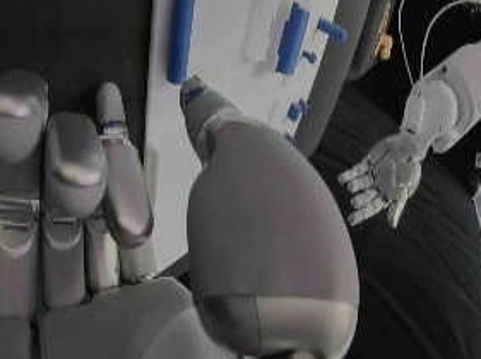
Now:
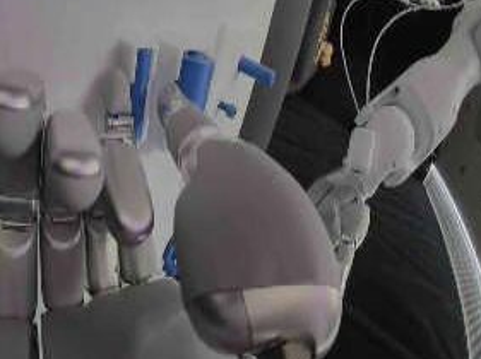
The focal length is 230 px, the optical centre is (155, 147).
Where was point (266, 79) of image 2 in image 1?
[339, 35]
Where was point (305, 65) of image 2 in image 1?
[365, 54]
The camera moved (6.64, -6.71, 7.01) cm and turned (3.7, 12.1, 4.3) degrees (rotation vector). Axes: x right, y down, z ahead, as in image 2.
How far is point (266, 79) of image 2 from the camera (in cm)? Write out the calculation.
In image 1: (339, 35)
Lens distortion: too large to triangulate
Depth ≈ 22.0 cm
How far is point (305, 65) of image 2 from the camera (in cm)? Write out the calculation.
In image 1: (365, 54)
Lens distortion: too large to triangulate
Depth ≈ 122.3 cm
